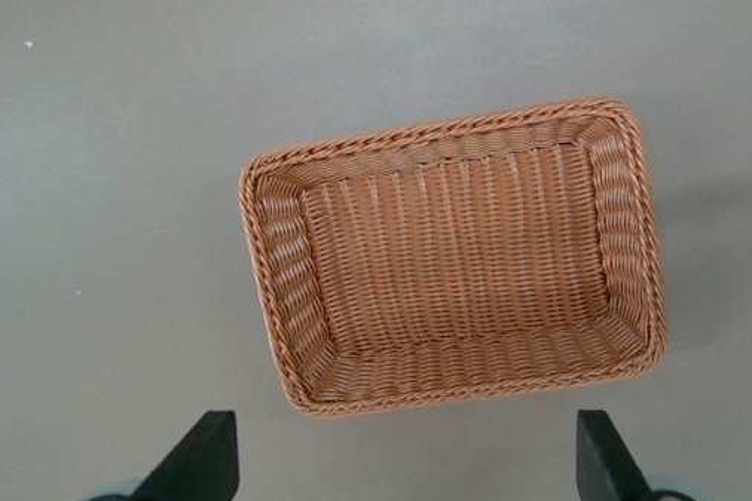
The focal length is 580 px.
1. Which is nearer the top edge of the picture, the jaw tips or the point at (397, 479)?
The jaw tips are nearer the top of the picture than the point at (397, 479).
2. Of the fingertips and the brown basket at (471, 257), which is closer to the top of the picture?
The brown basket at (471, 257) is nearer the top of the picture than the fingertips.
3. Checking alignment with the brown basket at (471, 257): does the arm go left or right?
Right, no doubt.
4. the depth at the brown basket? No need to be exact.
I'd say 55 cm.
